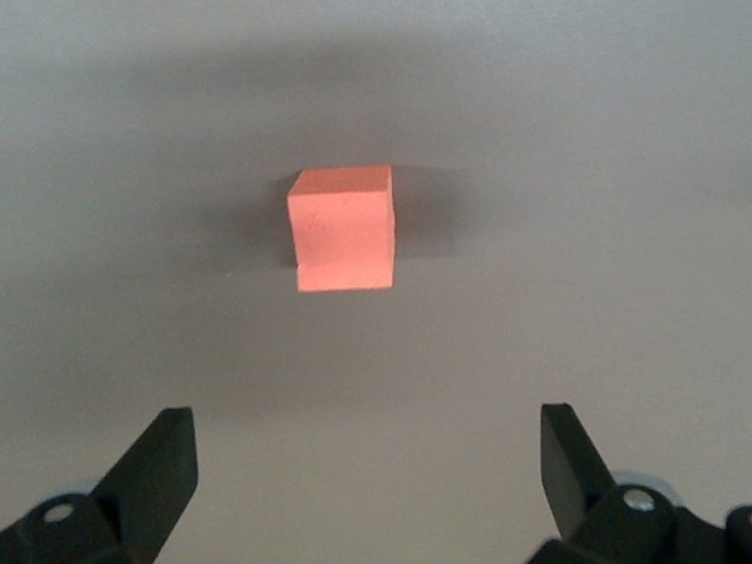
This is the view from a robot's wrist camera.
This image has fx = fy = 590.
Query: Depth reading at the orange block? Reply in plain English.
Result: Roughly 35.8 centimetres from the viewpoint.
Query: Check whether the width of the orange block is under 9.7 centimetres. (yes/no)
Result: Yes
